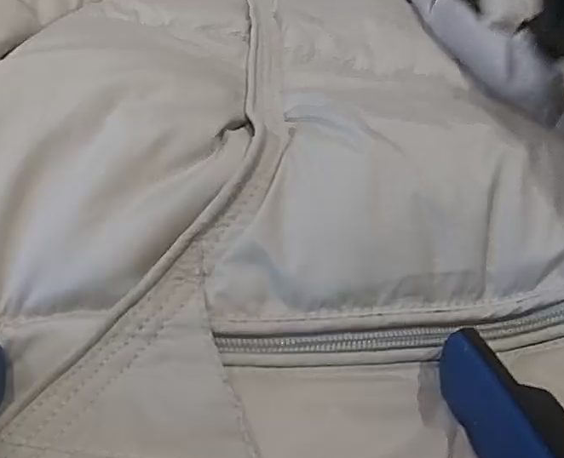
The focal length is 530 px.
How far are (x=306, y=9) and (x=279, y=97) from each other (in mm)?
73

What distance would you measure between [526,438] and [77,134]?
12.1 centimetres

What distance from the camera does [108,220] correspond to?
0.114 metres

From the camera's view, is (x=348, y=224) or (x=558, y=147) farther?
(x=558, y=147)

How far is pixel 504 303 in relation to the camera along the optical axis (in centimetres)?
10.9

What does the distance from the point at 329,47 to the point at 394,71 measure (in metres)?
0.026

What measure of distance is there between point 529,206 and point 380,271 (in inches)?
1.94

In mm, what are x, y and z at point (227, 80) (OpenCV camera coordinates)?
(-16, -46, 157)

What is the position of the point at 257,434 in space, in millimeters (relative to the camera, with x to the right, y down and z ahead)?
(-4, 36, 87)

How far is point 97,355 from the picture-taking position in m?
0.094

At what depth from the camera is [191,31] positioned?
0.175 metres

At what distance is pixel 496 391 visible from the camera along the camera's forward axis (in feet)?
0.268

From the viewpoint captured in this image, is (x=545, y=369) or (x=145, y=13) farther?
(x=145, y=13)

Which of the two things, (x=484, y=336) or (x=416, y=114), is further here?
(x=416, y=114)

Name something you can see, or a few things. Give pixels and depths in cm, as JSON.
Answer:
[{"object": "large beige quilted puffer jacket", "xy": [76, 149], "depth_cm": 12.3}, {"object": "zip pocket", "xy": [434, 319], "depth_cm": 10.7}]

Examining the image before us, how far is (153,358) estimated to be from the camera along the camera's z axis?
3.77 inches

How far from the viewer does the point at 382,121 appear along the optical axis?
0.149 m

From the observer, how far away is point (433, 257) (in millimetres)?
115
